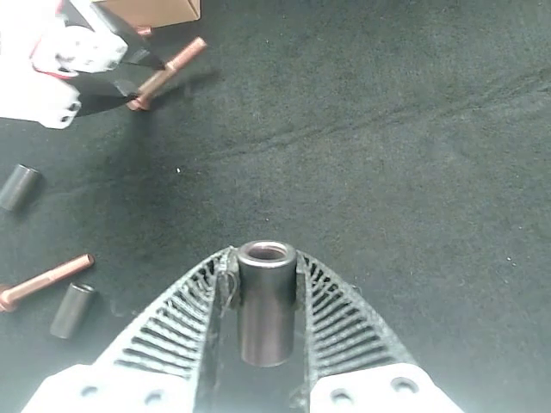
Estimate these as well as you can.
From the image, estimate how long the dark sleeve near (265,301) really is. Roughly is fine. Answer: About 4 centimetres.
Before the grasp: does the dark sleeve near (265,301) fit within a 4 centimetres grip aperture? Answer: Yes
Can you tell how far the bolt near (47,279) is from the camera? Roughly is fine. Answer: The camera is 27 centimetres from the bolt near (47,279).
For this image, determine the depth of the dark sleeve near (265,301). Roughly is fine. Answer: 12 centimetres, roughly.
